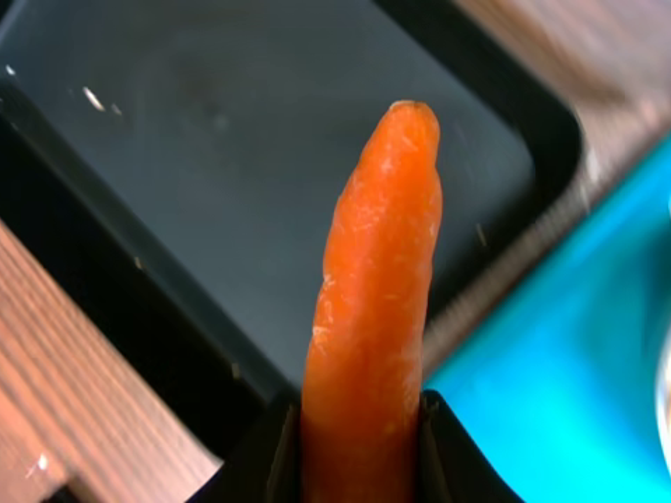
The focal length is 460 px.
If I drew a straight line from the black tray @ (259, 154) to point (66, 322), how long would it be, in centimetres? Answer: 14.5
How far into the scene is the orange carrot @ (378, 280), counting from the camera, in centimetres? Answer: 8.1
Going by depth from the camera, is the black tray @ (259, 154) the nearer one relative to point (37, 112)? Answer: Yes
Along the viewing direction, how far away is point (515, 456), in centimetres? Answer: 19.0
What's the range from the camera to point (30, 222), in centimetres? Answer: 21.2
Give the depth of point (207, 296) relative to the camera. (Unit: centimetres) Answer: 22.6
